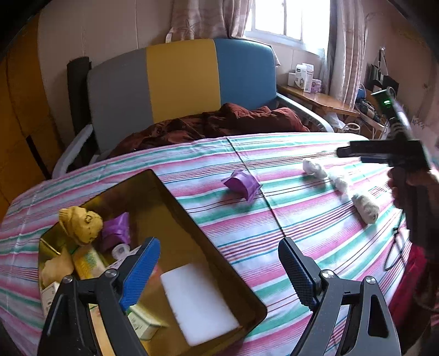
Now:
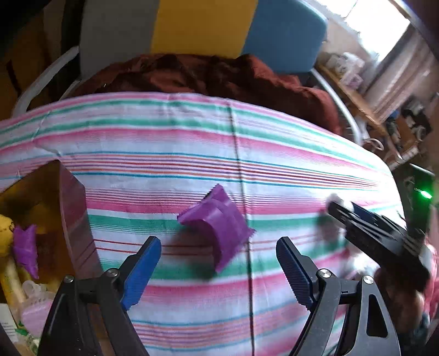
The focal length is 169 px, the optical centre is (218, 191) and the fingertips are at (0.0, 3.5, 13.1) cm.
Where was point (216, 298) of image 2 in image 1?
[255, 221]
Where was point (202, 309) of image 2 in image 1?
[249, 228]
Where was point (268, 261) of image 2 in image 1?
[278, 199]
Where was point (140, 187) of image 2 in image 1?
[195, 183]
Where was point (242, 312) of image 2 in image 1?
[274, 227]
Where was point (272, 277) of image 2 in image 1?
[284, 207]
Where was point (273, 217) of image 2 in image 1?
[272, 180]
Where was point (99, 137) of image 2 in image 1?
[158, 168]
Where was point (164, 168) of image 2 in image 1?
[205, 172]
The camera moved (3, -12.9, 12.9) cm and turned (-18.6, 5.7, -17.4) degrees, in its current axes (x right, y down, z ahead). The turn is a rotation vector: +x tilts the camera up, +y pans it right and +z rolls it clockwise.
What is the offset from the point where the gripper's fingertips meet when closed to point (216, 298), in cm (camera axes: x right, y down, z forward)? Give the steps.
In image 1: (255, 221)
Lens distortion: too large to triangulate
Depth ≈ 13.8 cm
Right of the camera ≈ -0.2 cm
Down from the camera ≈ 10.2 cm
Offset = (right, down, depth) − fingertips = (-0.2, 10.2, 13.8) − (0.0, 3.5, 13.1) = (-0.2, 6.7, 0.7) cm
Between the fingers? no
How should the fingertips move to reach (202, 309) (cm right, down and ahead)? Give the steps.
In image 1: (249, 228)
Lens distortion: too large to triangulate
Depth ≈ 13.0 cm
Right of the camera ≈ -1.5 cm
Down from the camera ≈ 11.1 cm
Offset = (right, down, depth) − fingertips = (-1.5, 11.1, 13.0) − (0.0, 3.5, 13.1) = (-1.5, 7.6, -0.1) cm
Between the fingers? no
